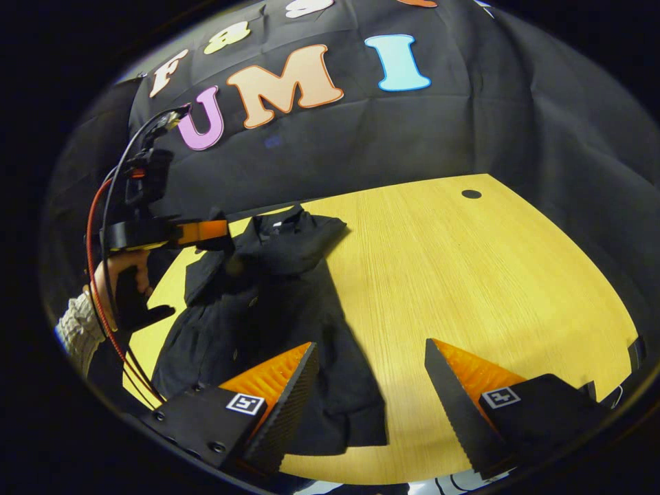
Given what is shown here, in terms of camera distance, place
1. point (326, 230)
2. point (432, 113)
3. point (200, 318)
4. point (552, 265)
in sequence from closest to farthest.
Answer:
point (552, 265), point (200, 318), point (326, 230), point (432, 113)

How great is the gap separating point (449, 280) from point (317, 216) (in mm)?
355

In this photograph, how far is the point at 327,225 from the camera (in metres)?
0.49

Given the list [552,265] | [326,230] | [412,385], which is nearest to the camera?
[412,385]

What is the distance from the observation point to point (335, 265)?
1.323ft

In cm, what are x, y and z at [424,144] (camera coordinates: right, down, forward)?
(28.6, -38.9, 61.6)

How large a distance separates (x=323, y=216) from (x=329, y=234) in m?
0.10

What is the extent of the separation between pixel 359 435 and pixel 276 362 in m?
0.16

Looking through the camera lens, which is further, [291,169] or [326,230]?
[291,169]

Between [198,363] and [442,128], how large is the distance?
0.91 meters

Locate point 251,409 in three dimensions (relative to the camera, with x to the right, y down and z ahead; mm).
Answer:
(-34, 68, 61)

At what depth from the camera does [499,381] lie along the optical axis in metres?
0.07

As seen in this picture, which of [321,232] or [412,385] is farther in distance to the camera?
[321,232]

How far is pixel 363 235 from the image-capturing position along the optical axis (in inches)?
18.13

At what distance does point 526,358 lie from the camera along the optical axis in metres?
0.16

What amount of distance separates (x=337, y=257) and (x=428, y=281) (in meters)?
0.18

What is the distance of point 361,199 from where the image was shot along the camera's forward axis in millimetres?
616

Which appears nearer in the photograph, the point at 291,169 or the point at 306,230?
the point at 306,230

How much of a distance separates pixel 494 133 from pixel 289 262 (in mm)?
772

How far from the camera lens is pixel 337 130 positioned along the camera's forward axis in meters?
0.66

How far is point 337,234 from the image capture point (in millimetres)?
480

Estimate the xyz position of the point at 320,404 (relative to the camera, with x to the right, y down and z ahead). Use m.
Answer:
(-0.020, 0.200, 0.199)

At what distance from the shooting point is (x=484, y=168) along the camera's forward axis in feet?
1.98
